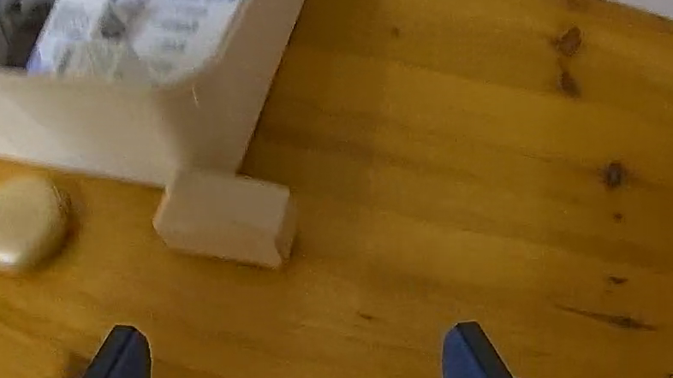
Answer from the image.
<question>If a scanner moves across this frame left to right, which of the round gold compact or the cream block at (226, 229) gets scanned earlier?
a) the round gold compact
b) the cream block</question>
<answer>a) the round gold compact</answer>
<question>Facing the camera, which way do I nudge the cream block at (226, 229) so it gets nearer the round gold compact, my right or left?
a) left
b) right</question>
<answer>b) right</answer>
